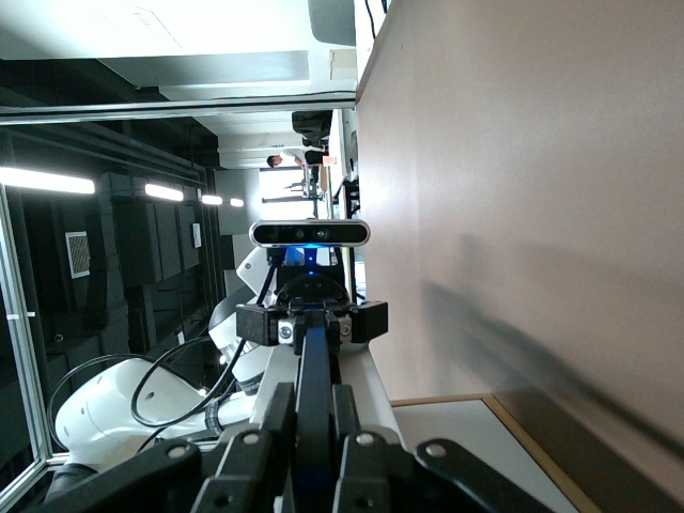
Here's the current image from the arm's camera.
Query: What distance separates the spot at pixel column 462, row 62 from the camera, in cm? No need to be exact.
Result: 41 cm.
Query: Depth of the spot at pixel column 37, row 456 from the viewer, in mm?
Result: Maybe 1377 mm.
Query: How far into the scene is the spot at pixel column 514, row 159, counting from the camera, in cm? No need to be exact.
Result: Maybe 32 cm.
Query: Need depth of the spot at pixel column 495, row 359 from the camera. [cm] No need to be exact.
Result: Looks like 39 cm.
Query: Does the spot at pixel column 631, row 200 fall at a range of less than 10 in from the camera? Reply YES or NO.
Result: YES
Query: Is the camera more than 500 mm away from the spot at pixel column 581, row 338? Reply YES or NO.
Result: NO
